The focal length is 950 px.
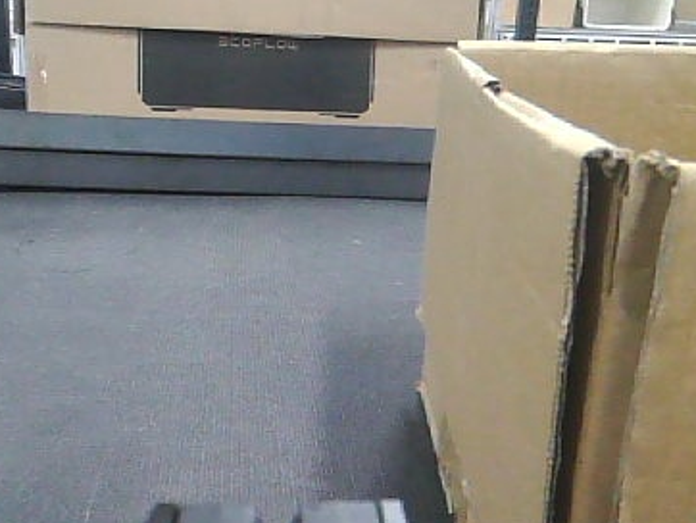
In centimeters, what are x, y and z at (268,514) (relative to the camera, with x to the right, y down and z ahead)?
(-3.6, 11.4, 42.0)

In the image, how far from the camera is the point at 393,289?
0.73 meters

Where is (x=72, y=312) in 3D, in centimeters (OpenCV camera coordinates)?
(-19.3, 3.6, 64.8)

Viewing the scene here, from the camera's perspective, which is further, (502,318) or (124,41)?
(124,41)

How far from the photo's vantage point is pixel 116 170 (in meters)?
0.96

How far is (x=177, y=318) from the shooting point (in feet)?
2.12

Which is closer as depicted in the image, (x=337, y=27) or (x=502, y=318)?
(x=502, y=318)

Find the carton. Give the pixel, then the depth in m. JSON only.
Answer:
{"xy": [666, 395], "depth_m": 0.226}

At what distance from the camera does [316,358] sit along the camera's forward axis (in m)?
0.59

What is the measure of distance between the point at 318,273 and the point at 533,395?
0.50m

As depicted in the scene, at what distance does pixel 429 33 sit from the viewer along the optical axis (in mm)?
986

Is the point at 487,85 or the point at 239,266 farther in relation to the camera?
the point at 239,266

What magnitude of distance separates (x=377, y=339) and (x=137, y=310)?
0.563 ft

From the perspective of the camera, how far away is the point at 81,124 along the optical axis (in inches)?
36.92

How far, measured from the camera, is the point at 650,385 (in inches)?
8.86

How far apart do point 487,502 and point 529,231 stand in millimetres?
111

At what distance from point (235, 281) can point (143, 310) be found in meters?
0.09

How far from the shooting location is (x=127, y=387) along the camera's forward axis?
535mm
